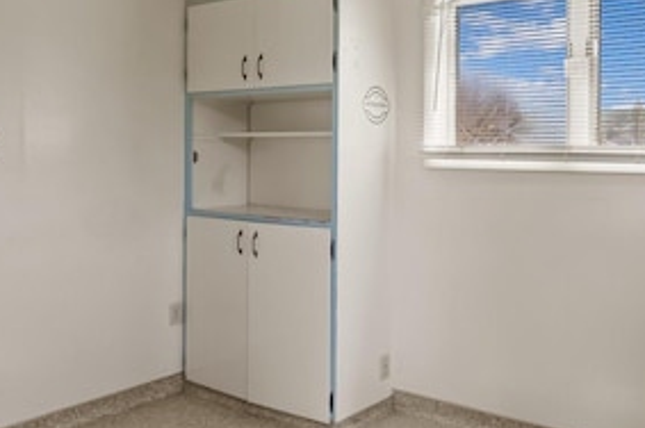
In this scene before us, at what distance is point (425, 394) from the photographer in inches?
145

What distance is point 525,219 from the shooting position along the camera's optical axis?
125 inches

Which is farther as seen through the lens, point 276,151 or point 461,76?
point 276,151

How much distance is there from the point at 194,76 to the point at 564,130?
6.98 feet

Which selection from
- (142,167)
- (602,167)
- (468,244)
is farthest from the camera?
(142,167)

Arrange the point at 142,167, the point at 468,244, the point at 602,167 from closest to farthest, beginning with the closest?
1. the point at 602,167
2. the point at 468,244
3. the point at 142,167

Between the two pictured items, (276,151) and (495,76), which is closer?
(495,76)

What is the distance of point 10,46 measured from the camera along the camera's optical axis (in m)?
3.51

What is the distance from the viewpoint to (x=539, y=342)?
10.5 ft

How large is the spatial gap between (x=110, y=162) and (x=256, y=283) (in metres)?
0.99

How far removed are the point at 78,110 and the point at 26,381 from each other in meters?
1.30

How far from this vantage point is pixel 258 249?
3782 millimetres

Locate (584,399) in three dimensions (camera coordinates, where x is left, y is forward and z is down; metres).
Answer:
(-1.16, 3.07, 0.81)

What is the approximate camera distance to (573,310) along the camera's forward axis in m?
3.06

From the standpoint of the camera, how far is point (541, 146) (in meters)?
3.13

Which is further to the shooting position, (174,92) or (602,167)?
(174,92)

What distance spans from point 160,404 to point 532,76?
2624mm

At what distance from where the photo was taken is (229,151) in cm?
440

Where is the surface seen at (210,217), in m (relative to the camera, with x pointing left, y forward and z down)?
(0.58, 4.08, 0.00)

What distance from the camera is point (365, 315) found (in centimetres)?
363

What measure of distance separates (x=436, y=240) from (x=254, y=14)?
4.98ft

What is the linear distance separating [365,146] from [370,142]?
42 mm

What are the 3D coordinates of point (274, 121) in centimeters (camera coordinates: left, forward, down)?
(26, 425, -55)
